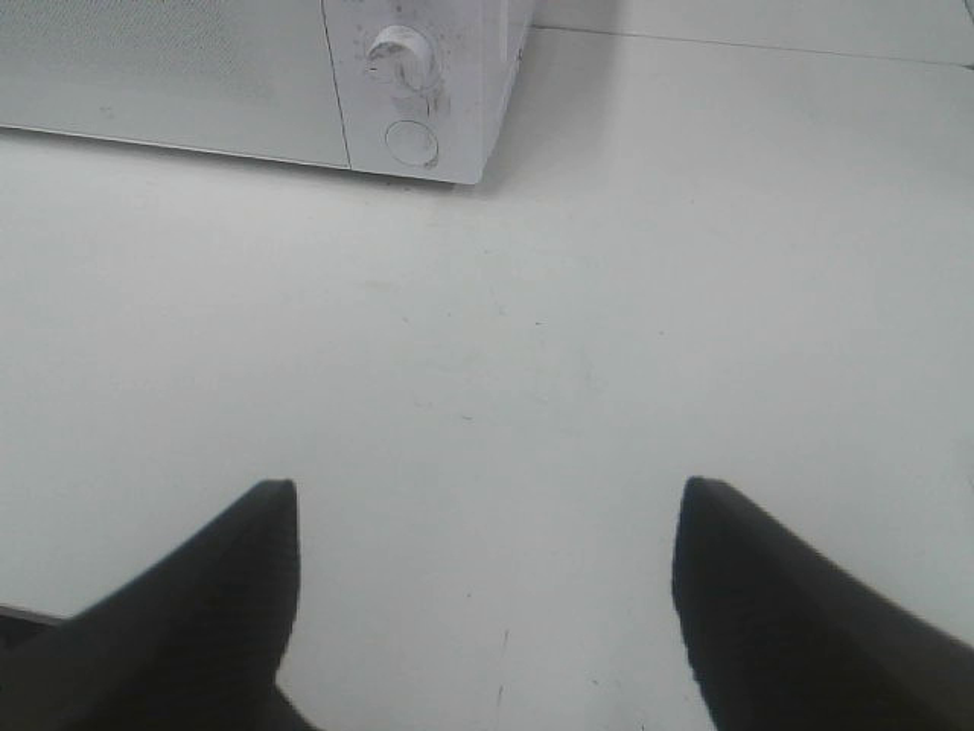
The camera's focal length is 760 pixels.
1. Along the horizontal axis, is the gripper to the left of the microwave at 390,87?
[A] No
[B] Yes
A
2. Can you tell me whether the round button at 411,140 is more than 7 inches from the gripper's fingertips in a straight line?
[A] Yes
[B] No
A
3. Would a rightward motion of the gripper carry it away from the timer knob?
[A] No
[B] Yes
B
